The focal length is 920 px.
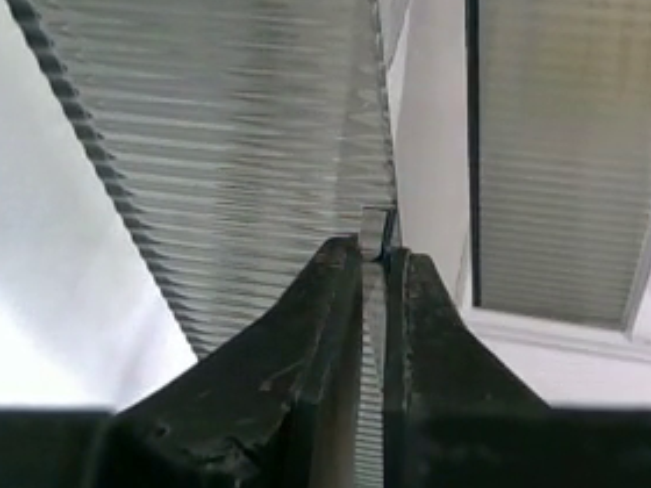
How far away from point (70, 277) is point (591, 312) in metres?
0.158

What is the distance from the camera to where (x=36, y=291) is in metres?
0.250

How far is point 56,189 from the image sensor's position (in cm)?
25.1

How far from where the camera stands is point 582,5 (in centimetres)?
17.4

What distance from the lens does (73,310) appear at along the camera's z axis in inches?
10.63

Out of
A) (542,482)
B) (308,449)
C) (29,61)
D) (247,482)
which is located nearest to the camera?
(542,482)

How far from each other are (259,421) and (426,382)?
1.8 cm

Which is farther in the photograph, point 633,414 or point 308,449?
point 308,449

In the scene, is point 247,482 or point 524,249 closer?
point 247,482

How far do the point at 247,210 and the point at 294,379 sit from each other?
6.7cm

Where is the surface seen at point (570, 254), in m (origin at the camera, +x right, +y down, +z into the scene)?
(0.071, 0.003, 0.259)

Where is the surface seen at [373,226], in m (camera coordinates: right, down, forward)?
(0.008, -0.003, 0.150)

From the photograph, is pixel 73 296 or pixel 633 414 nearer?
pixel 633 414

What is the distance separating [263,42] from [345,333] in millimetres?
39

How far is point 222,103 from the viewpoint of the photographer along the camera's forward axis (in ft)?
0.431

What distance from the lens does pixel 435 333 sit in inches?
4.05

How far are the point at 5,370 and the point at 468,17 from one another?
0.479 ft

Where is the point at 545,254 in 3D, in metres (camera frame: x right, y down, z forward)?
(0.064, 0.003, 0.263)

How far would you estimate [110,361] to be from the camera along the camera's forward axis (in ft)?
0.977

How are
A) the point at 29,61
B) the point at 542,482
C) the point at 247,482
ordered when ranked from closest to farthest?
the point at 542,482 < the point at 247,482 < the point at 29,61

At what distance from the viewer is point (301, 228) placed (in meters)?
0.157

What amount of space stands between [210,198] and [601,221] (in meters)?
0.128

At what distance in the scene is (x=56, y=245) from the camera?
0.256 meters
